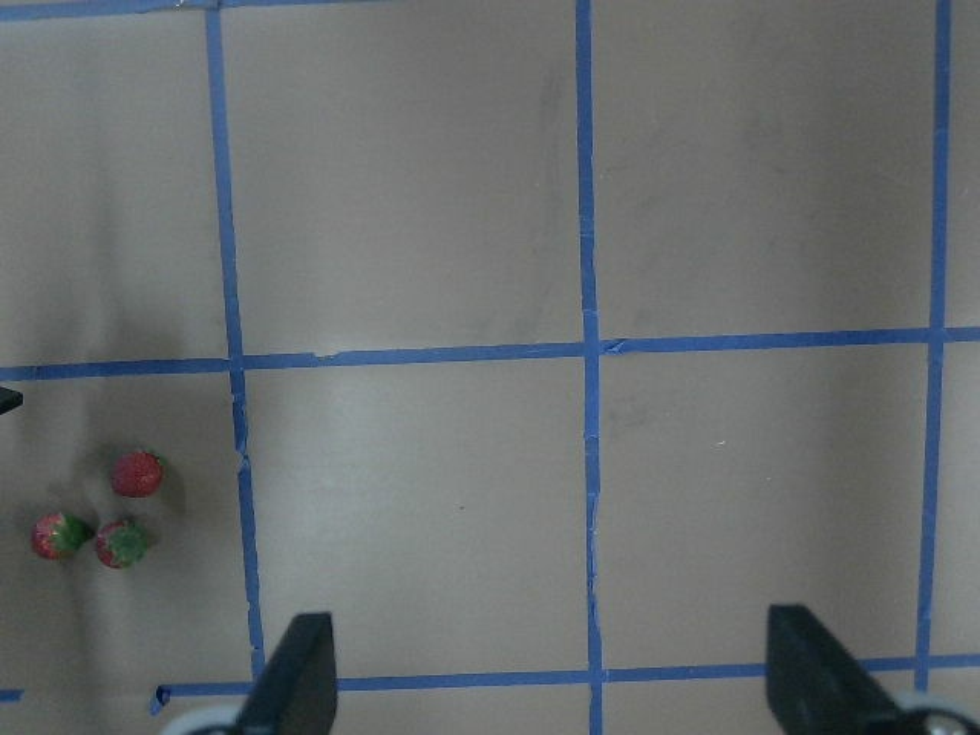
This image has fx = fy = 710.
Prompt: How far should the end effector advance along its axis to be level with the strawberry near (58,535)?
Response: Around 30.3 centimetres forward.

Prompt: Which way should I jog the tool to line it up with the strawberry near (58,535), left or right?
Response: Left.

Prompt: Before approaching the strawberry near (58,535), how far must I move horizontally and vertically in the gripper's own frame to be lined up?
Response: Move 30.5 centimetres left and 8.5 centimetres down.

